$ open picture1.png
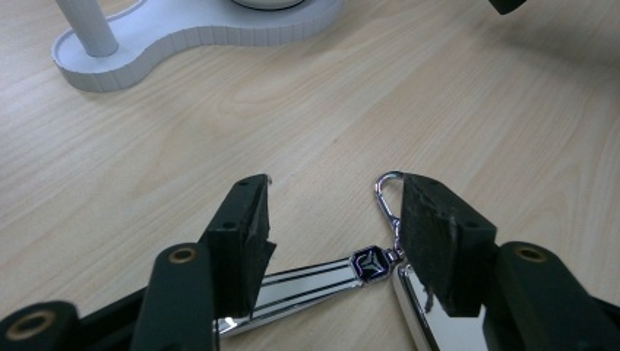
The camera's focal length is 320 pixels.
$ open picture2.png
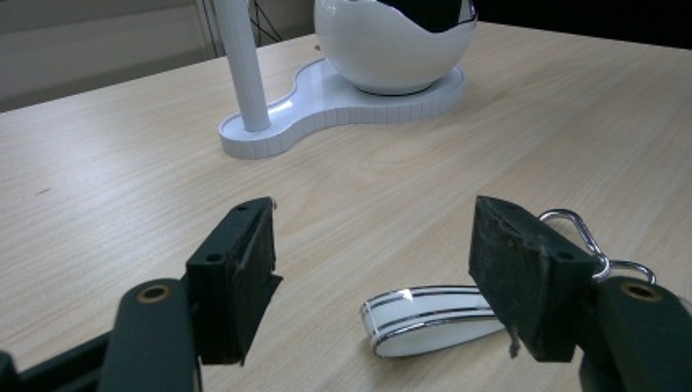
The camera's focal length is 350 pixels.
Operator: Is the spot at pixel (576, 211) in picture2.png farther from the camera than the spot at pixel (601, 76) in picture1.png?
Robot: no
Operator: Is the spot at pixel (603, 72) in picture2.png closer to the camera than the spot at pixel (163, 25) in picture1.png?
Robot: no
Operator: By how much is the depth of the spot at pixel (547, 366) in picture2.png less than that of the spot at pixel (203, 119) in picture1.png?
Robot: 74 mm
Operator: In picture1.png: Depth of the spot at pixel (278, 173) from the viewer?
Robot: 182 mm
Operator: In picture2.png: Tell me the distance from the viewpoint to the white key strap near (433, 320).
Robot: 121 mm
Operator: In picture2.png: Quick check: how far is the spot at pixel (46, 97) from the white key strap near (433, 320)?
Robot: 1613 mm
